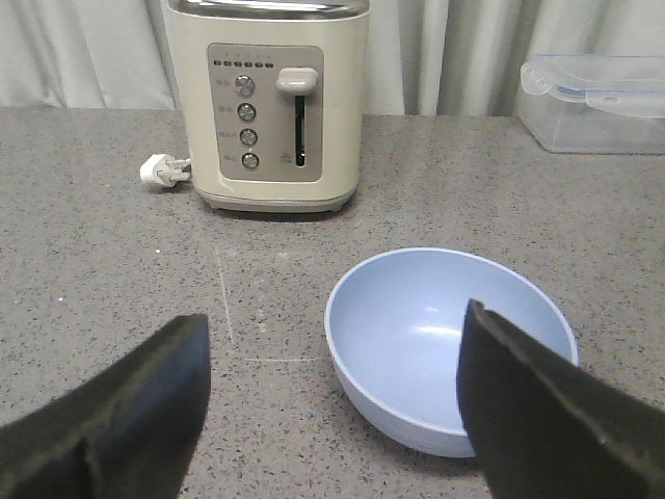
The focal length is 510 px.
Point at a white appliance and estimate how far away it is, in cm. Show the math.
Location: (268, 72)
Endpoints: (182, 106), (361, 106)
Size in the image = 361 − 182 = 179 px
True size ≈ 14.0 cm
Distance from the camera = focal length × true size / size in the image = 510 × 14.0 / 179 = 39.9 cm
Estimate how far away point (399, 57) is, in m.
0.618
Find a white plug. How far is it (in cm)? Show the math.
Location: (162, 171)
Endpoints: (165, 155), (165, 186)
Size in the image = 186 − 155 = 31 px
True size ≈ 2.9 cm
Distance from the camera = focal length × true size / size in the image = 510 × 2.9 / 31 = 47.7 cm
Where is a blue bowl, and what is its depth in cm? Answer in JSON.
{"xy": [396, 309], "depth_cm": 33.8}
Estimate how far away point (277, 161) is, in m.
0.411
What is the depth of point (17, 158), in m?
0.538
